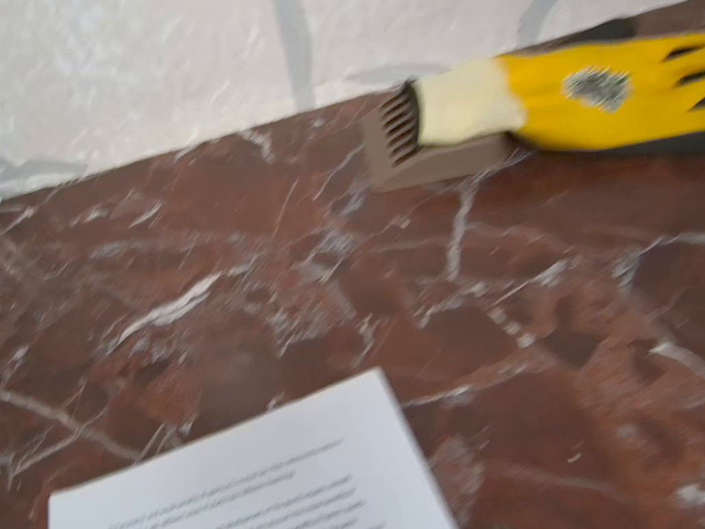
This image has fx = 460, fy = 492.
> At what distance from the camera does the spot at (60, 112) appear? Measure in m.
0.416 m.
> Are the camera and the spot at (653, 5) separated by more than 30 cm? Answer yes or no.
Yes.
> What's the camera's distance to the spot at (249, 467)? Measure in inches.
9.9 in.
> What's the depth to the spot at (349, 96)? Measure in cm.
47.6 cm.
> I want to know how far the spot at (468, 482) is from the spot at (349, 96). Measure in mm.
352 mm.
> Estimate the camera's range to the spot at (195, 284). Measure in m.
0.339 m.
